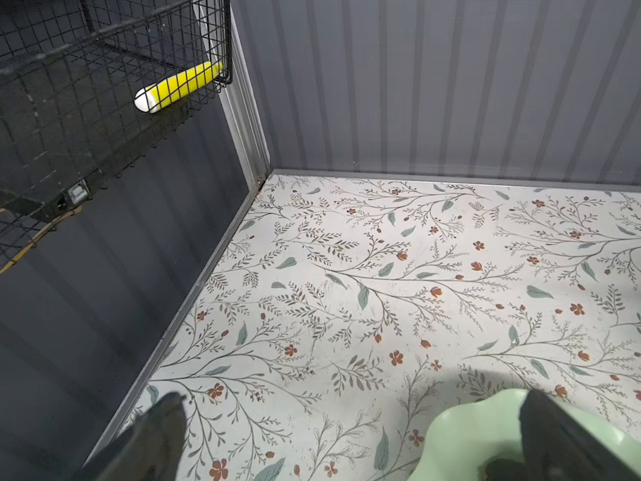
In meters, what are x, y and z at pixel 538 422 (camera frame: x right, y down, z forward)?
(0.055, 0.043, 0.084)

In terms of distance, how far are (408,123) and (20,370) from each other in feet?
1.935

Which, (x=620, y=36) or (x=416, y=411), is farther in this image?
(x=620, y=36)

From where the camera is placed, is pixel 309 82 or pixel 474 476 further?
pixel 309 82

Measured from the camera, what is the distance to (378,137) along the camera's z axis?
629 millimetres

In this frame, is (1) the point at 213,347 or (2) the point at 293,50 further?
(2) the point at 293,50

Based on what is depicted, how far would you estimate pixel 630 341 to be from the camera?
0.365m

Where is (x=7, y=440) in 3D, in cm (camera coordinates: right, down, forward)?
(-28.2, 16.7, 34.9)

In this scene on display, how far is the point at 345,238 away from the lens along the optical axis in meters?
0.540

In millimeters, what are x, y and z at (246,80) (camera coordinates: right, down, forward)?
(-133, -276, 618)

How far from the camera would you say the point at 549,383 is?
1.154ft

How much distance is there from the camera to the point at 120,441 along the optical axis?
0.081m

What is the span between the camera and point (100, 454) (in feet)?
0.259

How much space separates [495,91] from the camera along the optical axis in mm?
516

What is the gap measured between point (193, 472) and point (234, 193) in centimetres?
44.0

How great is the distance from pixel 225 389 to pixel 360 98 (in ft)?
1.540

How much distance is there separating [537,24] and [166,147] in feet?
1.825

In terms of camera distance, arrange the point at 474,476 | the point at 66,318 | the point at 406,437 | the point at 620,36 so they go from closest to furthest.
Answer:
the point at 474,476 → the point at 406,437 → the point at 66,318 → the point at 620,36

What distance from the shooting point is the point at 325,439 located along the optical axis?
35.6 cm

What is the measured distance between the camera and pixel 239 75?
607mm

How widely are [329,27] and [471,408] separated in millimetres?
523

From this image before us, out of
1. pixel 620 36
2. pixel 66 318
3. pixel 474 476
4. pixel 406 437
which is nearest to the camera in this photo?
pixel 474 476

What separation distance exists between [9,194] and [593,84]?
67.8 centimetres
